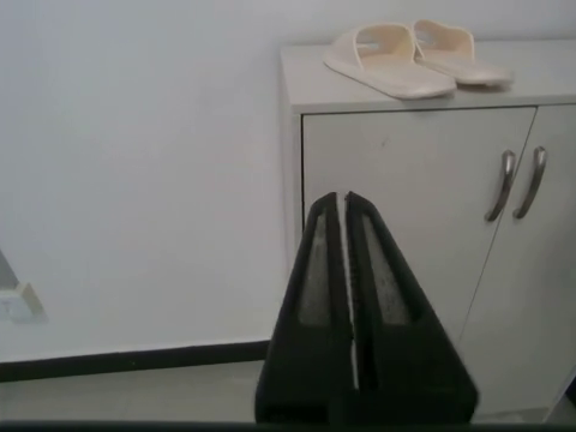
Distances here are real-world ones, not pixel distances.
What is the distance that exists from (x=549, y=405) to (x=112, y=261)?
847 mm

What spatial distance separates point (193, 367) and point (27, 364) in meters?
0.347

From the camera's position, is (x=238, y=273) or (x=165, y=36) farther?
(x=238, y=273)

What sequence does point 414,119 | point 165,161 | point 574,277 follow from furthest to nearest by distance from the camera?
point 165,161 > point 574,277 > point 414,119

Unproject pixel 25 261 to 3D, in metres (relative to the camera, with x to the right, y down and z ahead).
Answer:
(-0.470, 0.081, 0.720)

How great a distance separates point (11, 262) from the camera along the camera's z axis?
0.718 m

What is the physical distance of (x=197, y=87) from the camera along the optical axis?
0.587 m

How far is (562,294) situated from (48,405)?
0.996m

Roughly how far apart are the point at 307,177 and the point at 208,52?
303mm

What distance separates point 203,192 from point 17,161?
28.2 cm

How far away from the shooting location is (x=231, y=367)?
89.7 cm

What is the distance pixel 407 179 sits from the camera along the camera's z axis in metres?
0.393

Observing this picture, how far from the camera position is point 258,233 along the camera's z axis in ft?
2.389

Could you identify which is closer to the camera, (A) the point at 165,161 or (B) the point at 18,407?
(A) the point at 165,161

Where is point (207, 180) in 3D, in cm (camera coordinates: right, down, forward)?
(-13.5, -5.9, 66.4)

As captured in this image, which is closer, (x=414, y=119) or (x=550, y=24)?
(x=414, y=119)

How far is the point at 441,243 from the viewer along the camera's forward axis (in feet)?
1.474

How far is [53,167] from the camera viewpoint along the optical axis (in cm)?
63.0

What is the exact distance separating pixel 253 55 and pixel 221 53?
0.151ft

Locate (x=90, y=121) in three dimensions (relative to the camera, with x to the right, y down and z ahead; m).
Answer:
(-0.294, -0.141, 0.599)

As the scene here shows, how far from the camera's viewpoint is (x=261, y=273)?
30.76 inches

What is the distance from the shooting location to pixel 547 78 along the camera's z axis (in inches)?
16.09

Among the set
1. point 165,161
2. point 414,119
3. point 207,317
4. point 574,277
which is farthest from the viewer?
point 207,317
